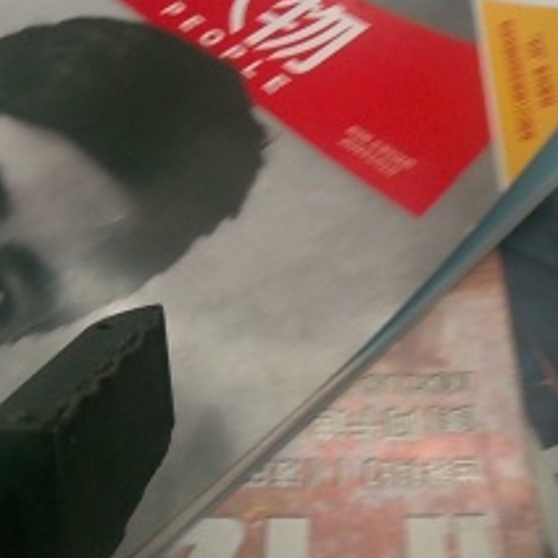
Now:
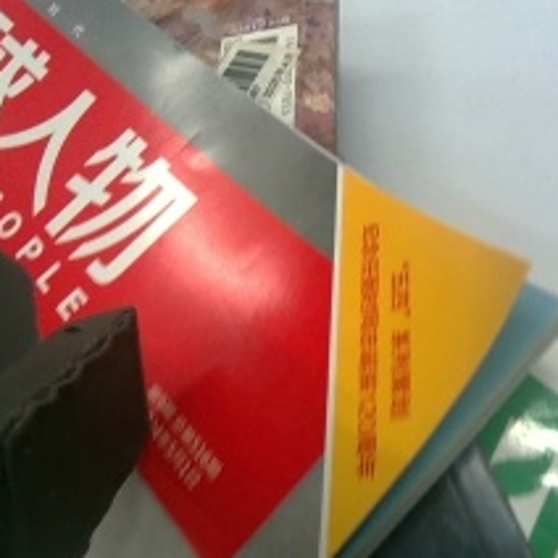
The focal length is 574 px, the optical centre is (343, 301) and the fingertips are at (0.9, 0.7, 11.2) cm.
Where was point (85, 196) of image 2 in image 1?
[276, 23]
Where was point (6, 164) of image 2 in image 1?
[203, 2]
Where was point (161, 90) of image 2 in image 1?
out of view
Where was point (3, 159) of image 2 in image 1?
out of view
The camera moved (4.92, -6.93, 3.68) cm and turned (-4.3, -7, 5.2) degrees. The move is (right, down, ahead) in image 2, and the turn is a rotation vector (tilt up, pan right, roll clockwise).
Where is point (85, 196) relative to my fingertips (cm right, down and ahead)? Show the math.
In image 1: (276, 23)
Lens distortion: small
With the camera's turn undone = (276, 23) rotated by (4.3, 7, -5.2) degrees = (317, -25)
Shift in x = 317 - 85 = 232 px
Pixels from centre = 317 - 343 = -26 px
Depth = (focal length × move right - pixels from centre × move ahead) / shift = (574 × 4.92 - (-26) × 3.68) / 232 = (2824.08 - (-95.68)) / 232 = 2919.76 / 232 = 12.6 cm
Right of the camera = (x - centre x) × depth / focal length = (85 - 343) × 12.6 / 574 = -5.7 cm
Down from the camera = (y - centre y) × depth / focal length = (196 - 301) × 12.6 / 574 = -2.3 cm
Offset = (right, down, depth) - fingertips = (-5.7, -2.3, 12.6) - (0.9, 0.7, 11.2) = (-6.6, -3.0, 1.4) cm
Between the fingers? no
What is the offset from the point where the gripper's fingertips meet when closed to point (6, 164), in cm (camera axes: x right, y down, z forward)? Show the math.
In image 1: (203, 2)
Lens distortion: small
With the camera's turn undone = (203, 2) rotated by (4.3, 7, -5.2) degrees = (242, -35)
Shift in x = 242 - 6 = 236 px
Pixels from centre = 242 - 343 = -101 px
Depth = (focal length × move right - pixels from centre × move ahead) / shift = (574 × 4.92 - (-101) × 3.68) / 236 = (2824.08 - (-371.68)) / 236 = 3195.76 / 236 = 13.5 cm
Right of the camera = (x - centre x) × depth / focal length = (6 - 343) × 13.5 / 574 = -7.9 cm
Down from the camera = (y - centre y) × depth / focal length = (164 - 301) × 13.5 / 574 = -3.2 cm
Offset = (right, down, depth) - fingertips = (-7.9, -3.2, 13.5) - (0.9, 0.7, 11.2) = (-8.8, -3.9, 2.3) cm
Between the fingers? no
